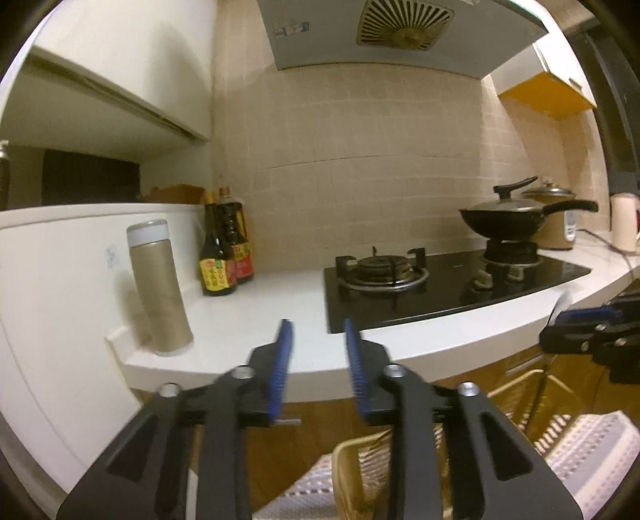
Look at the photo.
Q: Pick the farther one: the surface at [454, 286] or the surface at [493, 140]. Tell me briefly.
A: The surface at [493, 140] is farther.
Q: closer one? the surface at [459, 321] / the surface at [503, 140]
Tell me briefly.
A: The surface at [459, 321], I think.
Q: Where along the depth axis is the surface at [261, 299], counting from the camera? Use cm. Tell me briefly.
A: Its depth is about 55.7cm.
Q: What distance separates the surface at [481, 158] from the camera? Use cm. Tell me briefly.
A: 76.9cm from the camera.
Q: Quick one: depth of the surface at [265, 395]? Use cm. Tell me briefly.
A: It's roughly 7.2cm from the lens.
